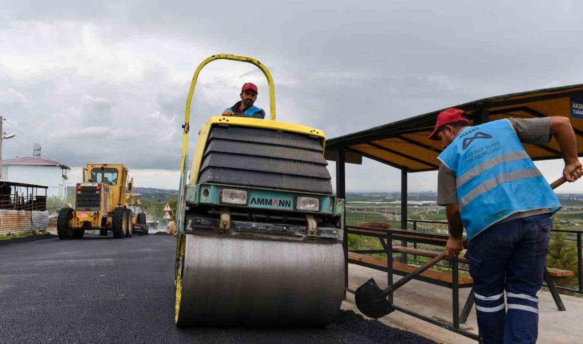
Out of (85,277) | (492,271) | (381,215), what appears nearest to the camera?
(492,271)

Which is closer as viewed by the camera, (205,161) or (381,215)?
(205,161)

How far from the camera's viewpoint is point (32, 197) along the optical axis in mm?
25156

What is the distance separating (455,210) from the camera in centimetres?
300

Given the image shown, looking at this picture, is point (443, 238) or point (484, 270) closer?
point (484, 270)

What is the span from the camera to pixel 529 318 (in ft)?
8.76

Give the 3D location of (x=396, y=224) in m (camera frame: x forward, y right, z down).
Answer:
(9.75, 2.24, 1.12)

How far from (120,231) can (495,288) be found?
16.7m

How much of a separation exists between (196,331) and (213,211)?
3.45 ft

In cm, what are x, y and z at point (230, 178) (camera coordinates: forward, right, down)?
(403, -54, 6)

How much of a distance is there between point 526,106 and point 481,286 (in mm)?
2831

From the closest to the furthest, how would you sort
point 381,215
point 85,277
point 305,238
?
point 305,238 → point 85,277 → point 381,215

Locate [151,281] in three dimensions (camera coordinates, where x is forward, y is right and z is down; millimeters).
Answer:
(6766, -2072, 1624)

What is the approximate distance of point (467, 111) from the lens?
436cm

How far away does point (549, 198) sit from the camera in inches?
106

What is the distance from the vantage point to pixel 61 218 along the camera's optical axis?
16.9m

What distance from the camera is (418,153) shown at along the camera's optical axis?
25.7 ft

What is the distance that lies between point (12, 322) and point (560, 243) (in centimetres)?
1087

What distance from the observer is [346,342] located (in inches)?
152

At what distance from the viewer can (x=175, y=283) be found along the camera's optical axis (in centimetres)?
552

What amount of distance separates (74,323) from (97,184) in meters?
13.7

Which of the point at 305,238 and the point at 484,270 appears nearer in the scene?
the point at 484,270

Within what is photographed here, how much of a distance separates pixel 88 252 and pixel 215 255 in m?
9.22
